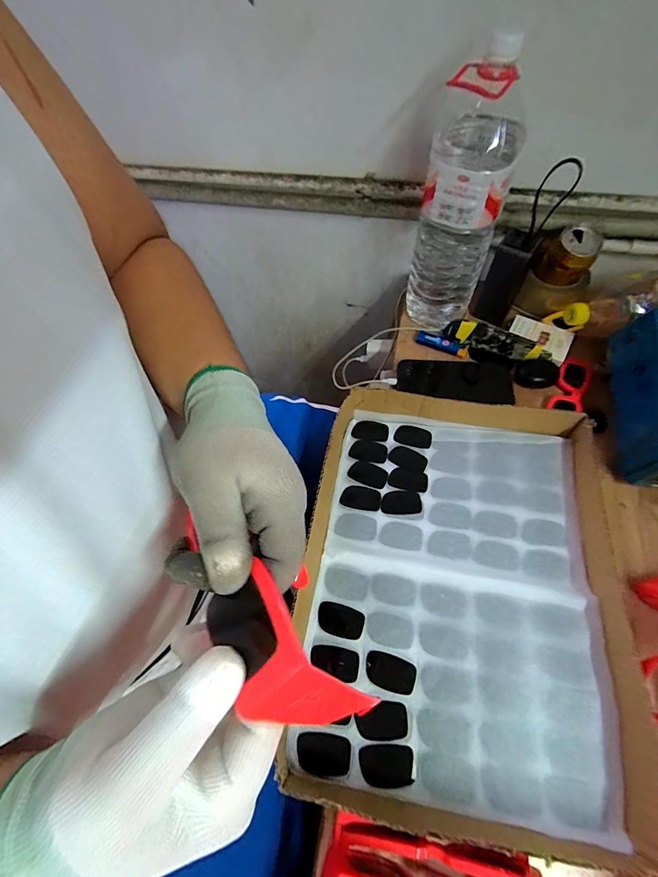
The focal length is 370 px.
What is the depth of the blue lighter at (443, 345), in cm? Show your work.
Edge pixels: (415, 335), (466, 351)
Physical size ≈ 8.5 cm
Size in the image = √((466 - 415)² + (351 - 335)²) = 53 px
Depth = focal length × physical size / size in the image = 370 × 8.5 / 53 = 59.3 cm
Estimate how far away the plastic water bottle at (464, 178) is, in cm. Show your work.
Edge pixels: (506, 28), (430, 330)
Physical size ≈ 41.6 cm
Size in the image = √((506 - 430)² + (330 - 28)²) = 311 px
Depth = focal length × physical size / size in the image = 370 × 41.6 / 311 = 49.5 cm
